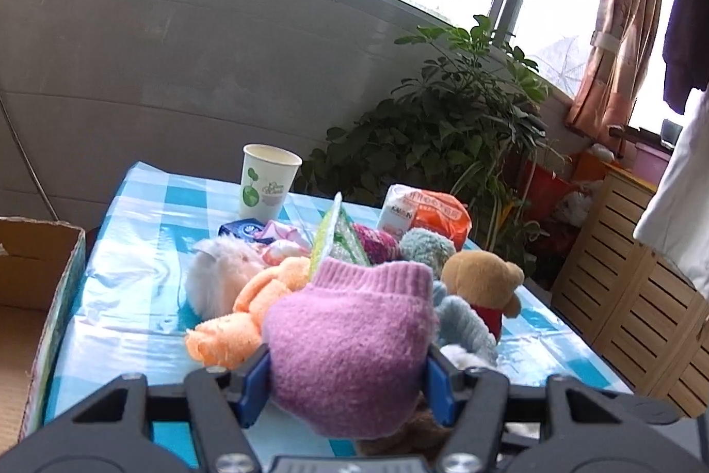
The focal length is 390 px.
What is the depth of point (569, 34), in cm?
113.1
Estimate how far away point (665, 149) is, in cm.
100.6
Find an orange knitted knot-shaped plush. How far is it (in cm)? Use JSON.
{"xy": [228, 340], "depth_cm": 21.2}
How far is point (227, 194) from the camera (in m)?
0.49
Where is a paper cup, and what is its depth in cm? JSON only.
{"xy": [268, 170], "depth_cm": 41.8}
